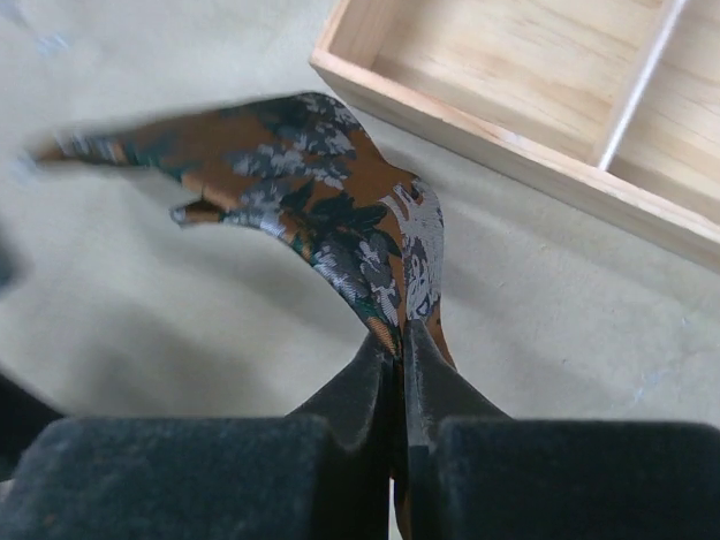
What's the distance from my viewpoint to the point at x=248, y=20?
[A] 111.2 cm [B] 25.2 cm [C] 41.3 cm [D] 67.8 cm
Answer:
[B]
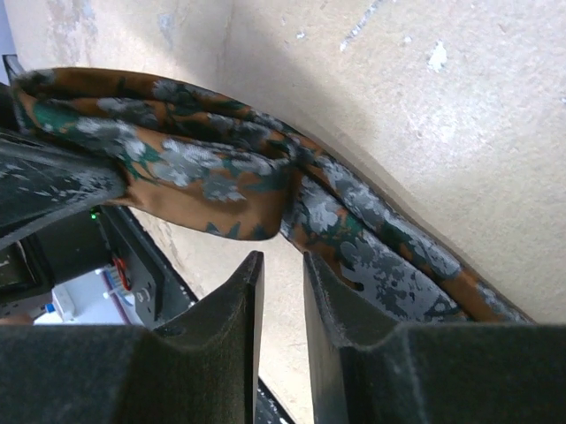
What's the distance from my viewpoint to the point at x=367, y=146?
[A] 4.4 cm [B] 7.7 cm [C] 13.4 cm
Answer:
[C]
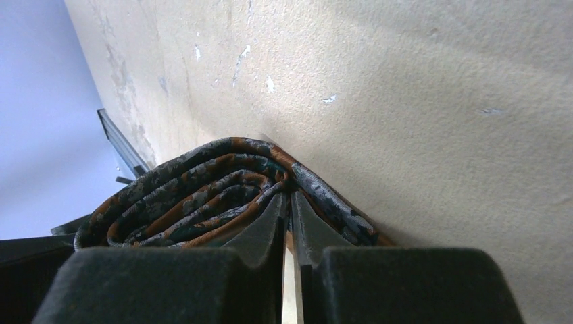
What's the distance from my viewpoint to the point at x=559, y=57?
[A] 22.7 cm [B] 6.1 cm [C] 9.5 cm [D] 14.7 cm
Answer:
[B]
